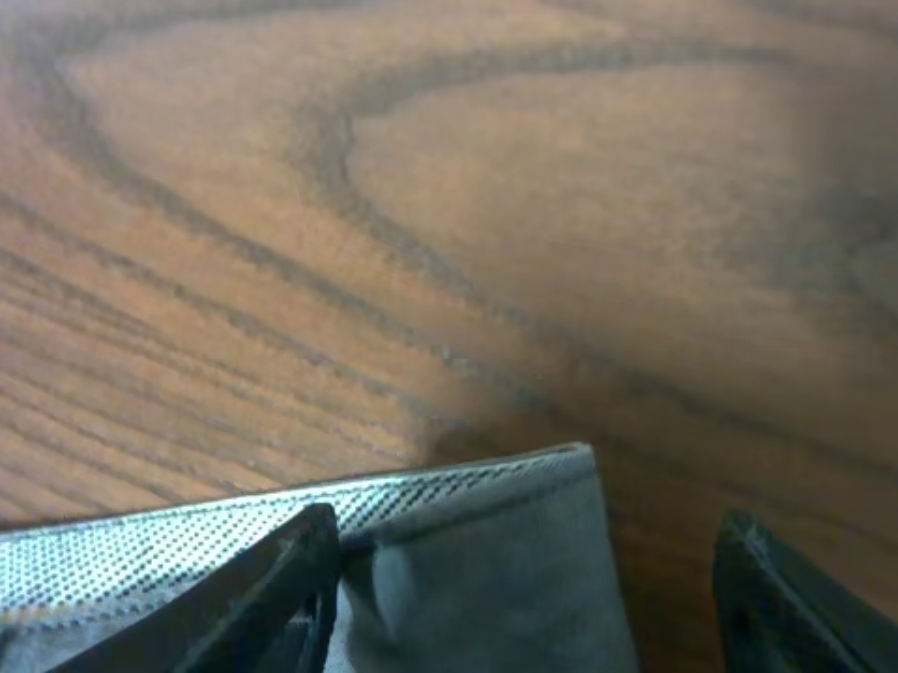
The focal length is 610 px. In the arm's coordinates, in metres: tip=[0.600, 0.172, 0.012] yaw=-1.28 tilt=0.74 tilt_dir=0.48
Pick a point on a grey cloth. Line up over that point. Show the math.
Grey cloth: pixel (477, 589)
Where the gripper would land: (535, 553)
Gap right in the image ~ -0.010 m
Gap up in the image ~ -0.006 m
Image right, in the arm's axes = (cos(yaw), sin(yaw)) = (cos(-1.28), sin(-1.28)) = (0.287, -0.958)
Image up, in the arm's axes = (-sin(yaw), cos(yaw)) = (0.958, 0.287)
Move = gap right * image right + gap up * image up = -0.010 * (0.287, -0.958) + (-0.006) * (0.958, 0.287) = (-0.009, 0.008) m
Goal = tip + move = (0.600, 0.172) + (-0.009, 0.008) = (0.591, 0.180) m
Length of the move = sqrt((-0.009)**2 + 0.008**2) = 0.012 m
Lined up already (within 0.02 m)? 0.012 < 0.02, so yes
